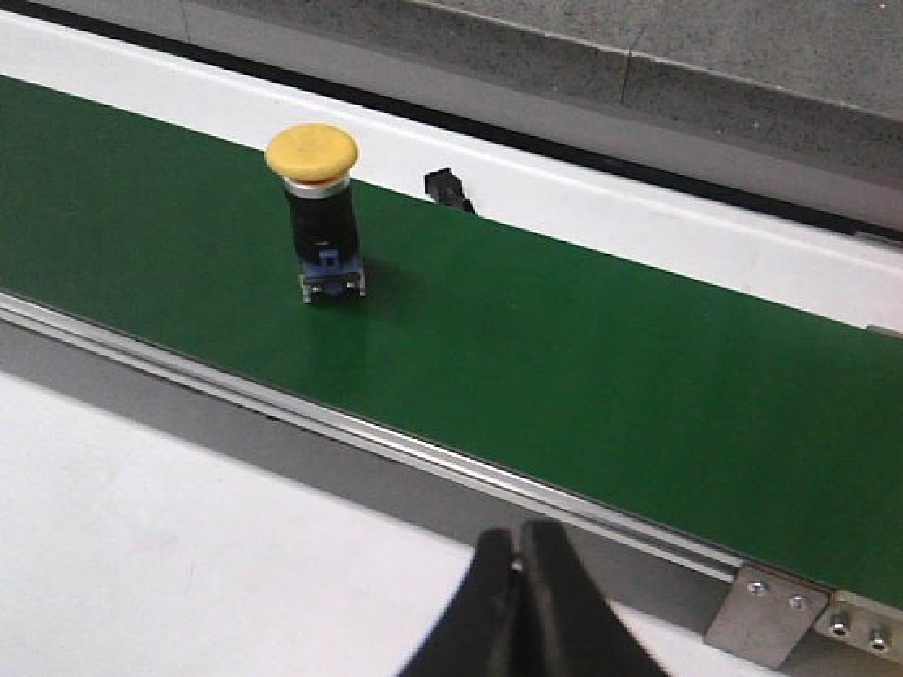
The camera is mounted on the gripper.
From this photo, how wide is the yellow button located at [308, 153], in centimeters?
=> About 3.3 cm.
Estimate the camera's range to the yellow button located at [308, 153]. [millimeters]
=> The depth is 302 mm.
